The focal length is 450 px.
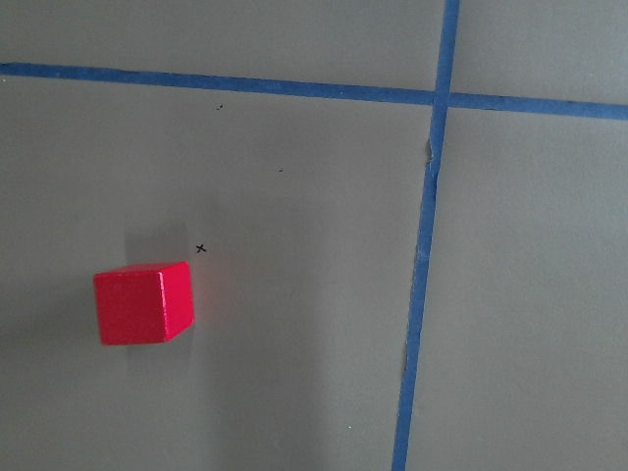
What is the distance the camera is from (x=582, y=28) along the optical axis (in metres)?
0.31

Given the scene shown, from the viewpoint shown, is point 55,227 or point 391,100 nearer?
point 391,100

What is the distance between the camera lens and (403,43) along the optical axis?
12.68 inches

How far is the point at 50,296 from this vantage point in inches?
14.19

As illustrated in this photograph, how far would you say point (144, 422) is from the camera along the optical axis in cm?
36.1

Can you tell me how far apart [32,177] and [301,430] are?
288mm

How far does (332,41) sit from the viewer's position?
1.071ft

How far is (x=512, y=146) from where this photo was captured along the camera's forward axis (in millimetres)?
321

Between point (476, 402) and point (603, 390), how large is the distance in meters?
0.09

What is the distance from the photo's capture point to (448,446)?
13.43 inches

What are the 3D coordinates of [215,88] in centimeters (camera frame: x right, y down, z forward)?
(-7.4, -10.7, 33.6)

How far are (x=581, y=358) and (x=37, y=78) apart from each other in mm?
458

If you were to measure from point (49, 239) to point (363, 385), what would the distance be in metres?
0.27

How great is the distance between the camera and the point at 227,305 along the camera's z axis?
0.35 m

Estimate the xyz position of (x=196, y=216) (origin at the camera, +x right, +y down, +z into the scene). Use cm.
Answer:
(-9.0, -1.3, 34.5)

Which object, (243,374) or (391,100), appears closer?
(391,100)

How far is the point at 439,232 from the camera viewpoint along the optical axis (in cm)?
33.0

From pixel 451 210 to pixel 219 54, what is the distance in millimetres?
205

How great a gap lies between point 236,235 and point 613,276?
10.78 inches

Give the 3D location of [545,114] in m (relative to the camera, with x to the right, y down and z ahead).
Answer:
(0.161, -0.084, 0.318)
